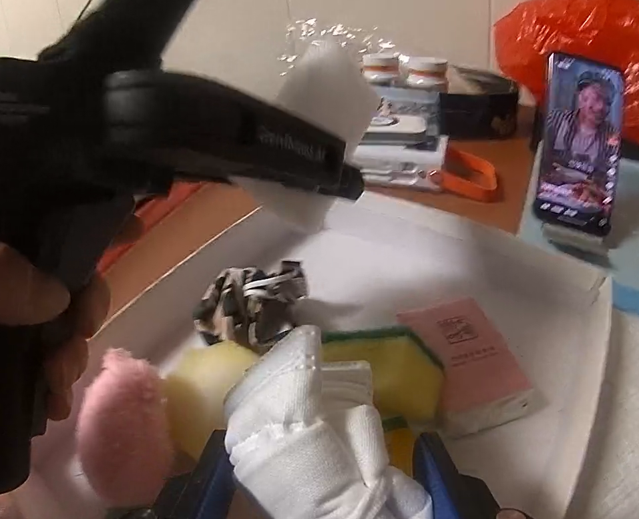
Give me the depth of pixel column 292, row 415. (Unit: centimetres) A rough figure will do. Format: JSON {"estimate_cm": 9}
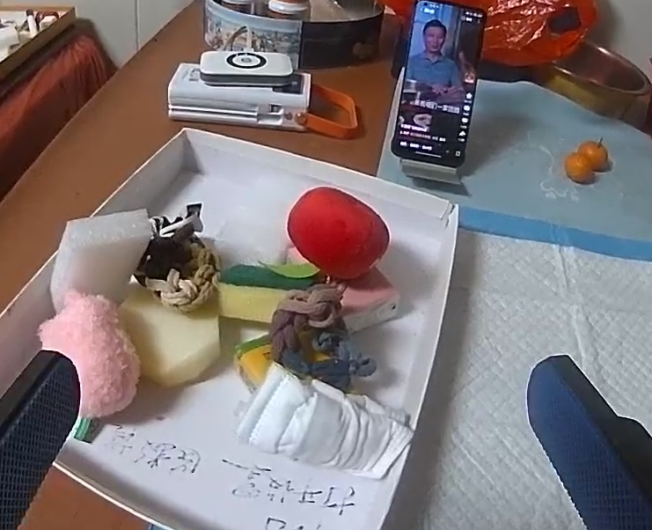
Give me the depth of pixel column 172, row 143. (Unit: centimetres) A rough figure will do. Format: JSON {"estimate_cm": 45}
